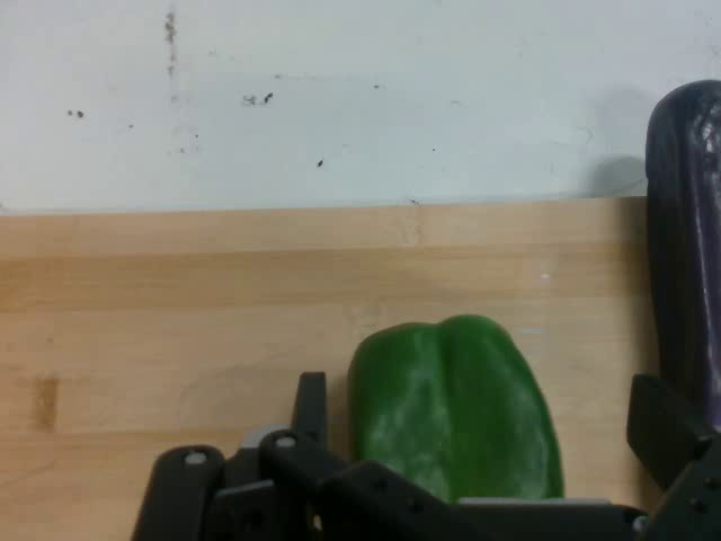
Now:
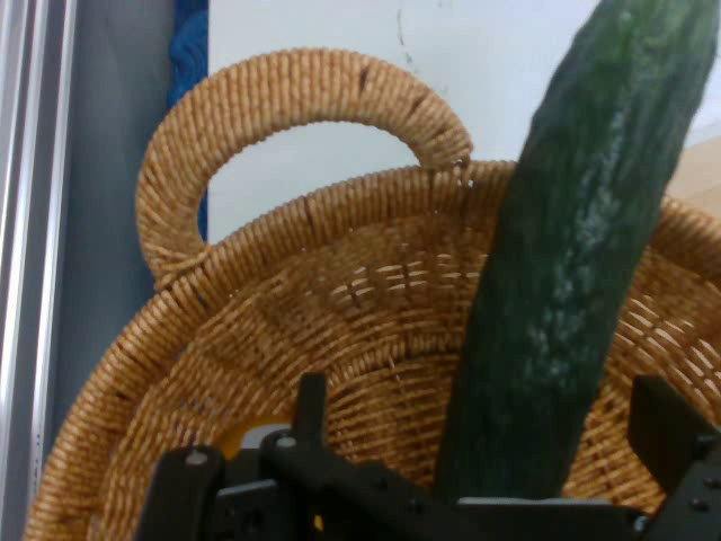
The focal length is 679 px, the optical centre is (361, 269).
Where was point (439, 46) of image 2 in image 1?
out of view
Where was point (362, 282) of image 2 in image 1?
out of view
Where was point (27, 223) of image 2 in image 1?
out of view
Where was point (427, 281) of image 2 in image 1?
out of view
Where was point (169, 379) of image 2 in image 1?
out of view
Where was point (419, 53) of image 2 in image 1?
out of view
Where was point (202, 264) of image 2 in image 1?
out of view
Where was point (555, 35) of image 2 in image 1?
[66, 72]
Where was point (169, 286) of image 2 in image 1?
out of view
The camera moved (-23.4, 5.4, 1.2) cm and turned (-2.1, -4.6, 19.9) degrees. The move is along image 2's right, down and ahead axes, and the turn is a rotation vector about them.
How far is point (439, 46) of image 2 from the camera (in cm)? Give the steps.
Same point in image 1: out of view, so can't triangulate
Depth ≈ 34.0 cm
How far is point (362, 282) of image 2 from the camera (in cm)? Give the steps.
Same point in image 1: out of view, so can't triangulate
Depth ≈ 25.7 cm
